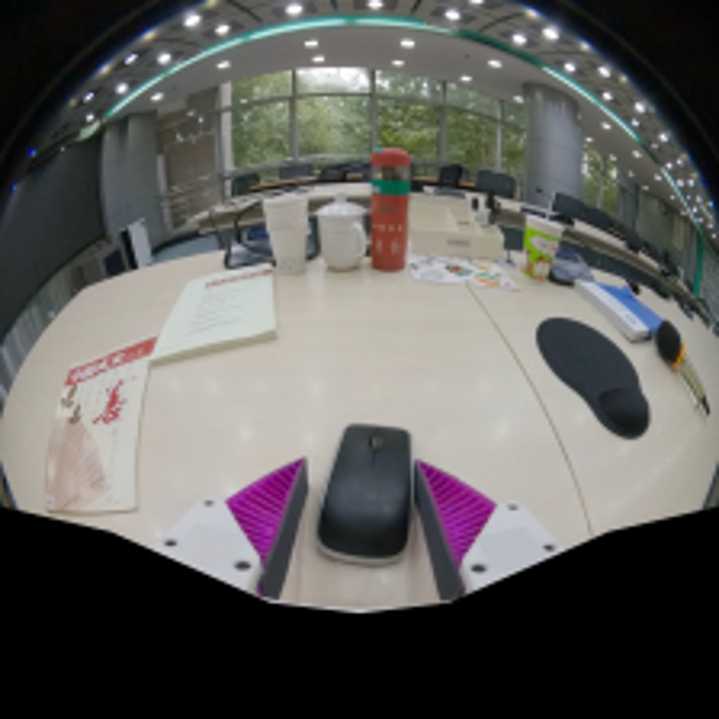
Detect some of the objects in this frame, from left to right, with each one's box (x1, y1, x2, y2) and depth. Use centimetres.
1. white paper notebook: [151, 263, 276, 363], 38.0 cm
2. white lidded mug: [263, 193, 308, 273], 41.2 cm
3. white paper cup: [263, 196, 308, 234], 40.8 cm
4. white paper cup: [270, 225, 308, 276], 44.9 cm
5. white lidded mug: [318, 193, 369, 270], 43.5 cm
6. red bottle: [372, 148, 411, 273], 37.1 cm
7. beige box: [408, 196, 504, 260], 56.2 cm
8. colorful sticker sheet: [408, 257, 520, 289], 49.9 cm
9. green and white cup: [523, 215, 565, 282], 41.3 cm

